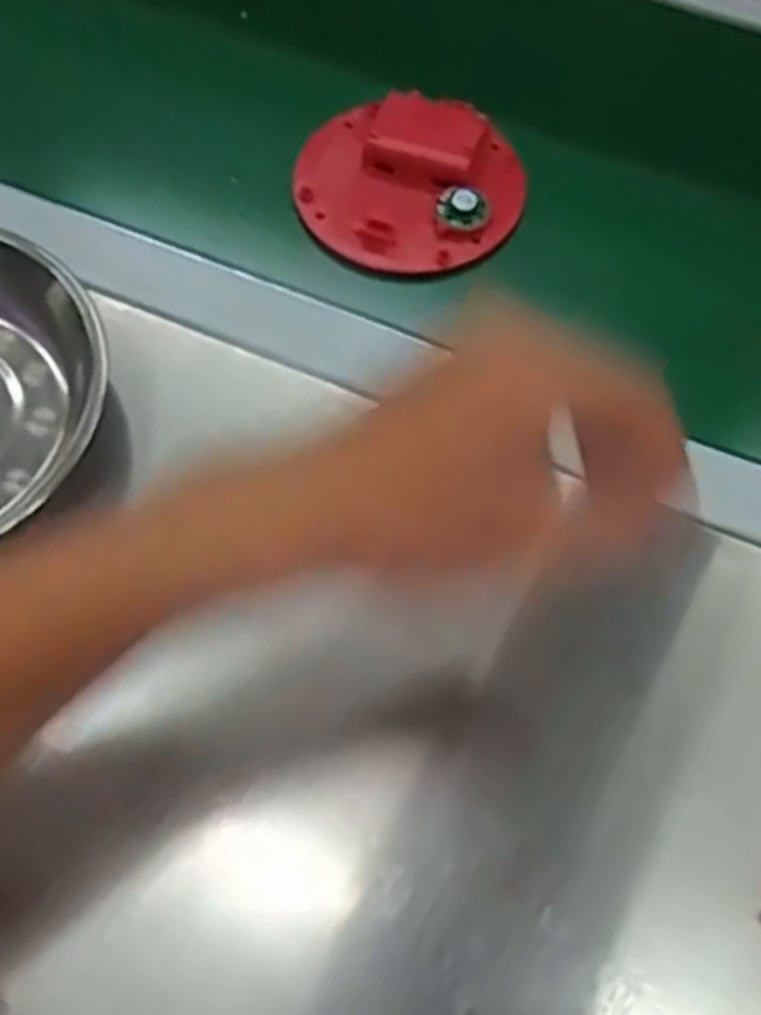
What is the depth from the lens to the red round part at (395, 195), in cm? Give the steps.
Opposite edges: (291, 184), (527, 184)
Physical size parallel to the image plane ~ 12.6 cm
Size in the image = 527 - 291 = 236 px
Focal length ~ 1020 px
Depth = focal length * physical size / size in the image = 1020 * 12.6 / 236 = 54.5 cm
